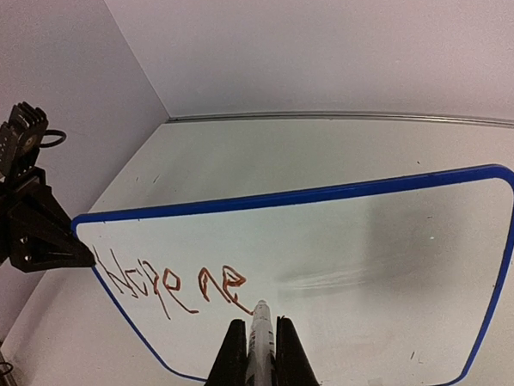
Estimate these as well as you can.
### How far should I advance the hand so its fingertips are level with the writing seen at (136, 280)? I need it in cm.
Roughly 8.7 cm

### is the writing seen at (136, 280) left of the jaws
Yes

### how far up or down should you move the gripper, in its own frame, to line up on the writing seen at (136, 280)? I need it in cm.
7.1 cm down

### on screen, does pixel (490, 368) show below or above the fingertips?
Below

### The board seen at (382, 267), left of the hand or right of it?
Right

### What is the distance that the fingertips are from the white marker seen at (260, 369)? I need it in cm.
Roughly 2.7 cm

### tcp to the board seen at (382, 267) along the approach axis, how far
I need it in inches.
Roughly 1.9 in

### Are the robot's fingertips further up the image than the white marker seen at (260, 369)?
Yes

